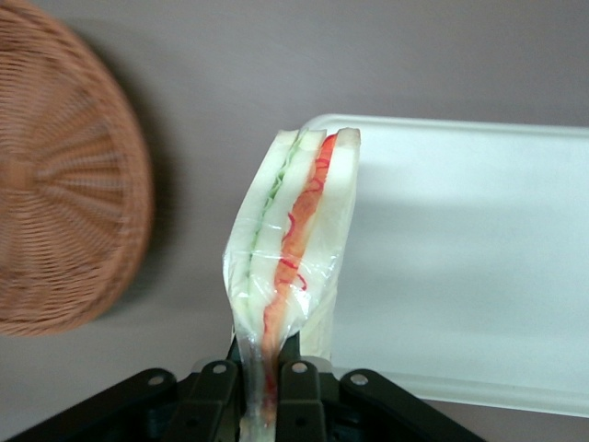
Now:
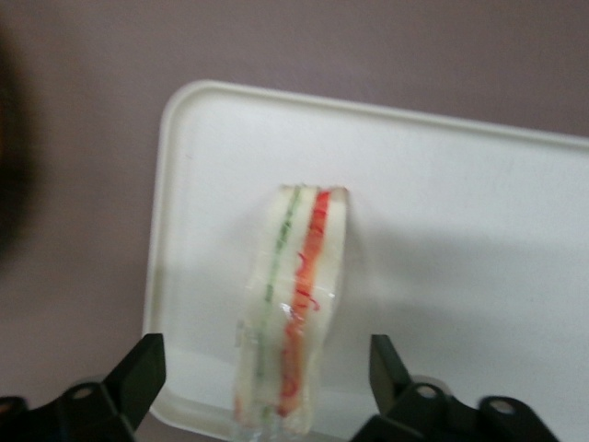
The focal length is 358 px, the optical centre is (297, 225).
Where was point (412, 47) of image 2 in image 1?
[491, 72]
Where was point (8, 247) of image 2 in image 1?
[159, 262]
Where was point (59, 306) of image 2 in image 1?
[206, 304]
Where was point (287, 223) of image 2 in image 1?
moved
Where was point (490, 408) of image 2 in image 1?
on the gripper
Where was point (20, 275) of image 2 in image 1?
[171, 284]
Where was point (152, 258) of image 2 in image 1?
hidden
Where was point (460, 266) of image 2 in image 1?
[534, 236]
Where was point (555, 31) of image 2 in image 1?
out of view
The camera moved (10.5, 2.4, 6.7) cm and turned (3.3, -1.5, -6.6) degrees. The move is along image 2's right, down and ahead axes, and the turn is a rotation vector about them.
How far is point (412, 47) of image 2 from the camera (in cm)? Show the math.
In image 1: (491, 72)
Lens distortion: small
Without the rotation = (491, 72) rotated by (-3.3, 1.5, 6.6) degrees = (514, 117)
Shift in x = 514 - 412 = 102 px
Pixels from centre = 514 - 297 = 217 px
Depth = (focal length * move right - pixels from centre * move ahead) / shift = (358 * 10.5 - 217 * 6.7) / 102 = (3759 - 1453.9) / 102 = 2305.1 / 102 = 22.6 cm
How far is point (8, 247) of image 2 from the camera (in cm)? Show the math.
In image 1: (159, 262)
Lens distortion: small
Without the rotation = (159, 262) rotated by (-3.3, 1.5, 6.6) degrees = (164, 267)
Shift in x = 164 - 8 = 156 px
Pixels from centre = 164 - 297 = -133 px
Depth = (focal length * move right - pixels from centre * move ahead) / shift = (358 * 10.5 - (-133) * 6.7) / 156 = (3759 - (-891.1)) / 156 = 4650.1 / 156 = 29.8 cm
